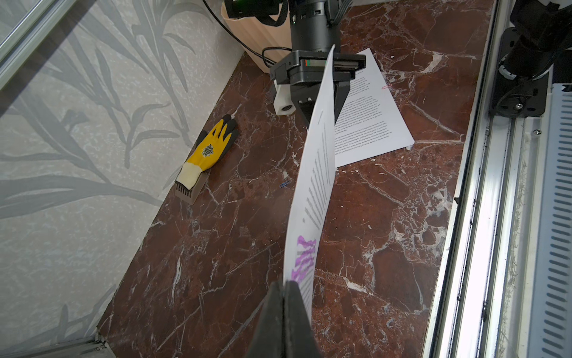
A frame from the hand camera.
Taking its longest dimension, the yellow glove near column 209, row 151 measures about 23.1 centimeters.
